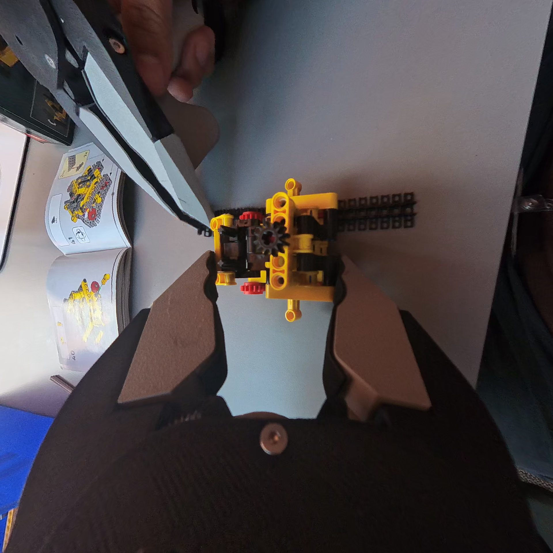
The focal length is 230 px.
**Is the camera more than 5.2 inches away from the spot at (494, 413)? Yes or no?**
Yes.

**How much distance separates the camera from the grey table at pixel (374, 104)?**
5.9 inches.

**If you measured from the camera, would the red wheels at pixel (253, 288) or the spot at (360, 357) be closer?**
The spot at (360, 357).

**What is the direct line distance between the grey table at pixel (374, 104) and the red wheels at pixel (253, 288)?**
5.6 inches.

